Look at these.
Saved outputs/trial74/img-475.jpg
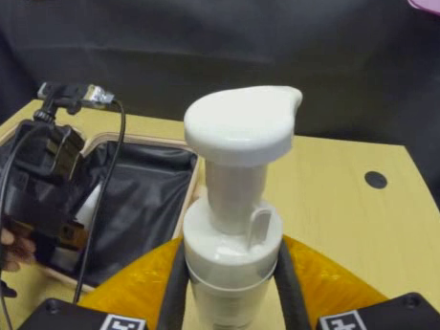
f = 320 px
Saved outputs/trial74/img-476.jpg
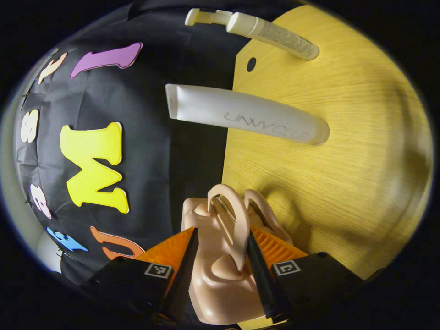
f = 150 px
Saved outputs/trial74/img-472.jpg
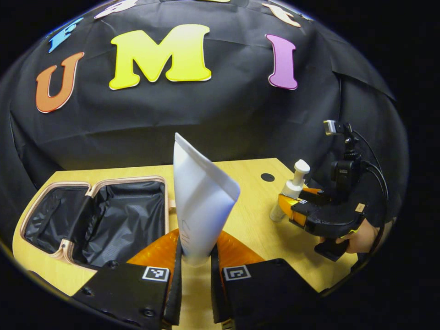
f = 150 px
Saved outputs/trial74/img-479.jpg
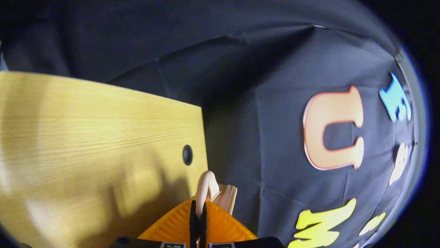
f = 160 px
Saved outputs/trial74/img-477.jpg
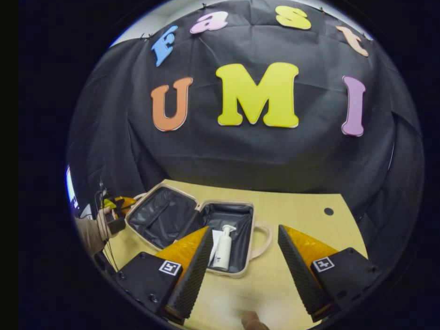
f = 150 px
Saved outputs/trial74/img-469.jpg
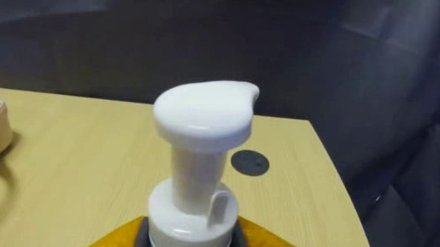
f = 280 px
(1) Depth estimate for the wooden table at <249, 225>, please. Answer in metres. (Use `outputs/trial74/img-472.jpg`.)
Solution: 0.329 metres
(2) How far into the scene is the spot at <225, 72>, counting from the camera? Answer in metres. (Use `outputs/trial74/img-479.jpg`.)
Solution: 0.446 metres
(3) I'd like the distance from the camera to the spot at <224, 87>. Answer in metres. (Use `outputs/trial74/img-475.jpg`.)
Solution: 0.697 metres
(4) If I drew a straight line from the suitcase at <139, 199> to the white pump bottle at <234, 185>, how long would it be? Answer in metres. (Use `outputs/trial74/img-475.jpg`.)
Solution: 0.434 metres
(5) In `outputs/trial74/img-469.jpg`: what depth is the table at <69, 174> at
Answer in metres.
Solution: 0.320 metres
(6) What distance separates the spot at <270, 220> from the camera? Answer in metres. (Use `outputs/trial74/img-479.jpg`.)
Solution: 0.414 metres
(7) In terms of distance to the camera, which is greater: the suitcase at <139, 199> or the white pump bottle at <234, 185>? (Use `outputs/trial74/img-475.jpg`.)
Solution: the suitcase
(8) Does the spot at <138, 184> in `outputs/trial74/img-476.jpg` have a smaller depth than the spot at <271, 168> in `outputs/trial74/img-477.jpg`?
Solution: yes
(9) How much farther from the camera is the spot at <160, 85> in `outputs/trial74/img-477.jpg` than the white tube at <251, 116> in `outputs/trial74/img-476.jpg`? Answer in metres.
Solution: 0.661 metres
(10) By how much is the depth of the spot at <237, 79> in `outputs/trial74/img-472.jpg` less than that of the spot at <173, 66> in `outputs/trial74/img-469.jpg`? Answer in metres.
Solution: 0.118 metres
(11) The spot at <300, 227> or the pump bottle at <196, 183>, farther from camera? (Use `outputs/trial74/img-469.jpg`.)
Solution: the spot at <300, 227>
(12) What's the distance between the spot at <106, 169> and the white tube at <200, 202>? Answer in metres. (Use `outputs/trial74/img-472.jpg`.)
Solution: 0.580 metres
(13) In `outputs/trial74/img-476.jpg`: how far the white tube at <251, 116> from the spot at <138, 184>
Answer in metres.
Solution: 0.432 metres
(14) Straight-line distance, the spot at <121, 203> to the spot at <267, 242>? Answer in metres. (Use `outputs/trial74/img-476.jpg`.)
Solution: 0.499 metres
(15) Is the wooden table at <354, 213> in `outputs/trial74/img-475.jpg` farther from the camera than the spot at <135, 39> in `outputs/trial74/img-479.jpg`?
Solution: yes
